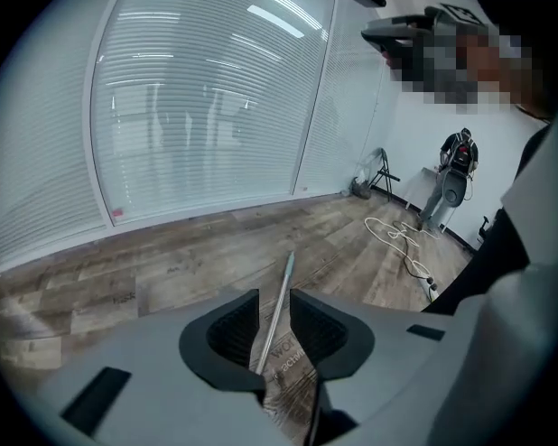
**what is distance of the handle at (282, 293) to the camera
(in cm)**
36.1 centimeters

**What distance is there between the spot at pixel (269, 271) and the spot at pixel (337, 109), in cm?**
116.7 centimeters

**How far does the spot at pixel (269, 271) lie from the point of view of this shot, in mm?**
427 millimeters

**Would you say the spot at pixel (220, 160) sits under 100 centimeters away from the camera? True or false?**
true

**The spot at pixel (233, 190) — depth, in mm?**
683 millimeters

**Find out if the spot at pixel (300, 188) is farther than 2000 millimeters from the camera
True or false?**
false

